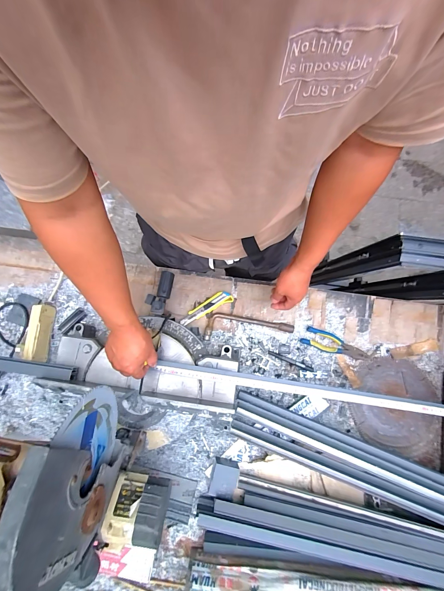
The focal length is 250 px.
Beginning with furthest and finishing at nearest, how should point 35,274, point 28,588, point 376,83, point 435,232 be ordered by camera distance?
point 435,232, point 35,274, point 28,588, point 376,83

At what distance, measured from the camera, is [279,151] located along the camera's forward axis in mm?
277

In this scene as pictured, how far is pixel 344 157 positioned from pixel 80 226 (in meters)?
0.400

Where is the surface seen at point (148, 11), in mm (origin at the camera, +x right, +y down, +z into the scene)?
(-50, -193, 176)

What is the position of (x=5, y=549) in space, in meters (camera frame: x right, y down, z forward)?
(-0.211, 0.248, 0.229)

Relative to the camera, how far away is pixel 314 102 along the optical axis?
227 mm

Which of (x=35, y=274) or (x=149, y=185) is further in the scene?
(x=35, y=274)

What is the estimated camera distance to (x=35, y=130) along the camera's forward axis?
0.790 feet

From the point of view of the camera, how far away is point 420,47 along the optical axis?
0.647ft

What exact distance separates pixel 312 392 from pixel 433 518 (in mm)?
403

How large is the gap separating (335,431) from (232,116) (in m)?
0.749

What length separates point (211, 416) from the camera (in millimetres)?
586

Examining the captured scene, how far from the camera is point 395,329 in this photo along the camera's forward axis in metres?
0.739

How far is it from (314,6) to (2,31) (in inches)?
8.20

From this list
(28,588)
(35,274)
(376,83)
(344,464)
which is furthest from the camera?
(35,274)

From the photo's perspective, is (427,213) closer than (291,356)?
No

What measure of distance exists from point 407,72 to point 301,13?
0.105 meters

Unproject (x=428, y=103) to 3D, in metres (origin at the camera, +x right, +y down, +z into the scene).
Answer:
(0.212, -0.197, 0.270)

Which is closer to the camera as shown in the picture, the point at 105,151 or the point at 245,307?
the point at 105,151

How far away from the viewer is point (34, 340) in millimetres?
667

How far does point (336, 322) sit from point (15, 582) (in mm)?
773

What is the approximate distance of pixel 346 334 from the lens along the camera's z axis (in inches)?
29.14

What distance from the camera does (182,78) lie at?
214 mm
